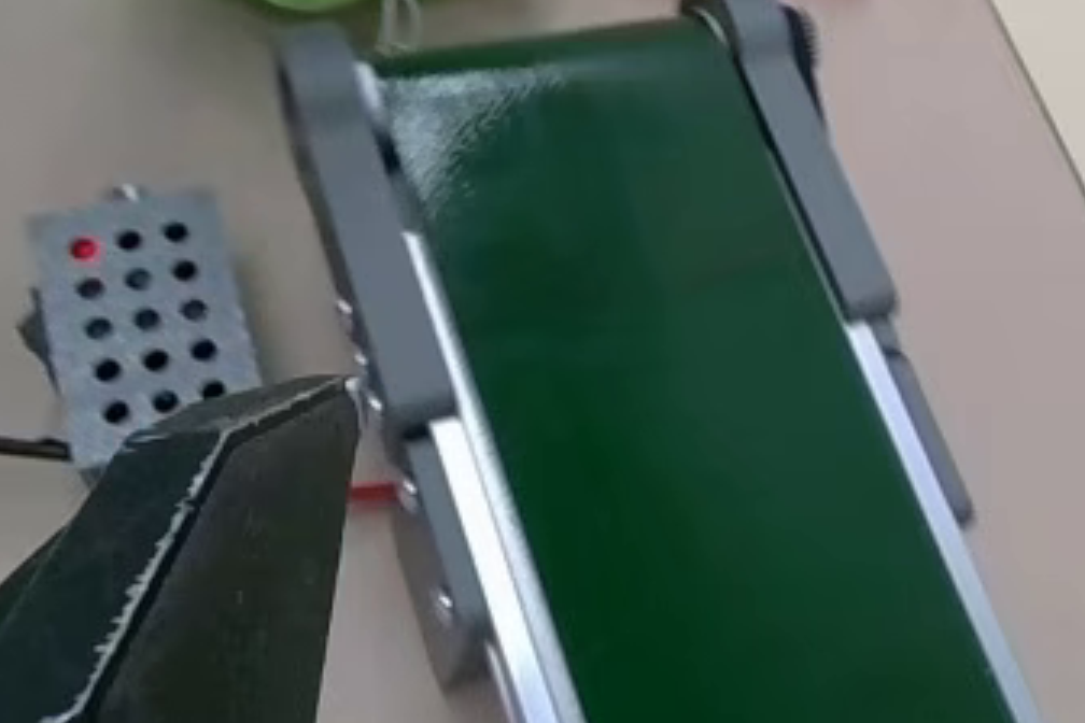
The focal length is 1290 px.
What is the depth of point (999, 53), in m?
0.399
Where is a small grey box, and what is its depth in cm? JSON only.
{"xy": [140, 321], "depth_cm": 26.6}
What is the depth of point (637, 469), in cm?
24.1
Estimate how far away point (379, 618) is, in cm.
28.2
